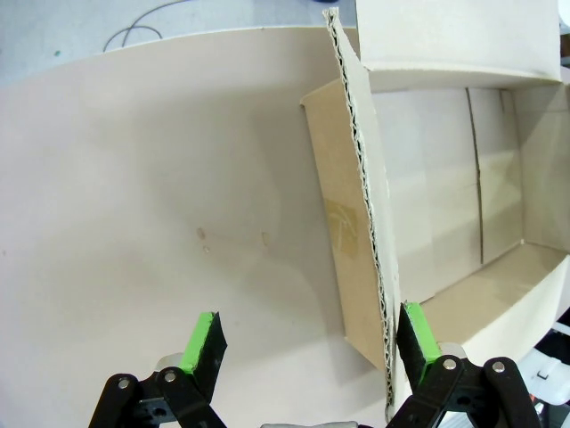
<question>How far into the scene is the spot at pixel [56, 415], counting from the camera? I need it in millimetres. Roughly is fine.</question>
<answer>about 242 mm</answer>
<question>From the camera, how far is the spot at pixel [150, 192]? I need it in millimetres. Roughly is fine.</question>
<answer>about 252 mm</answer>
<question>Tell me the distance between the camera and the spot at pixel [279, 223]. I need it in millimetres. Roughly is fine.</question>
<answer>about 292 mm</answer>
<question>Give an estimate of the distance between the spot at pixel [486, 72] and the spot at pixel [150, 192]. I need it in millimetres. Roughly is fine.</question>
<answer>about 315 mm</answer>
